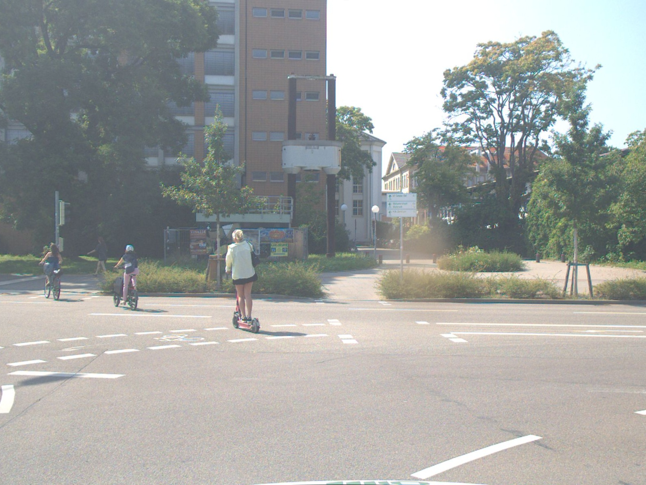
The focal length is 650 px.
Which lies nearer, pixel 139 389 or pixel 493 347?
pixel 139 389

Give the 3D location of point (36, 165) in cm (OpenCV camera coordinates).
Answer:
(-1371, -348, 3158)

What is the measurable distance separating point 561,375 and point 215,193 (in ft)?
52.7

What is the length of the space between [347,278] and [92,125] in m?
21.2

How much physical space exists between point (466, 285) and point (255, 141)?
138 feet

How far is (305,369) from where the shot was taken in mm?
8451

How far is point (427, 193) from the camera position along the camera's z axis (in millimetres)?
61615

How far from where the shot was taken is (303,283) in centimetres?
2198

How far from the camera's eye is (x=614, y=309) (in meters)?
17.9

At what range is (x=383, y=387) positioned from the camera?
23.9 feet

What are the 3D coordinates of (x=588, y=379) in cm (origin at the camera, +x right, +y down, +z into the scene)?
(322, 158, 784)

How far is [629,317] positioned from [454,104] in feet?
129

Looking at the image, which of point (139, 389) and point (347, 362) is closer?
point (139, 389)

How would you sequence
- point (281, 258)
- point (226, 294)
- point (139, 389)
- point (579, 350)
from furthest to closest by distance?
point (281, 258)
point (226, 294)
point (579, 350)
point (139, 389)

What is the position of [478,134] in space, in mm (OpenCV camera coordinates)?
(12953, -8543, 53790)

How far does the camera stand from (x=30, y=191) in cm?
3182

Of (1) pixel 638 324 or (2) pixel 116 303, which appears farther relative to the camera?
(2) pixel 116 303

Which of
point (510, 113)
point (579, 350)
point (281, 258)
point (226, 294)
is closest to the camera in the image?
point (579, 350)

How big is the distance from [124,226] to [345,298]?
23996mm

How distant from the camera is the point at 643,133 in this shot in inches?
1118

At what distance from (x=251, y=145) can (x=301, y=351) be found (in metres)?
51.6

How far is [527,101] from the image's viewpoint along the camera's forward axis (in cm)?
4800

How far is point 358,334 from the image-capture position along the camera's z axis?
12.3 meters
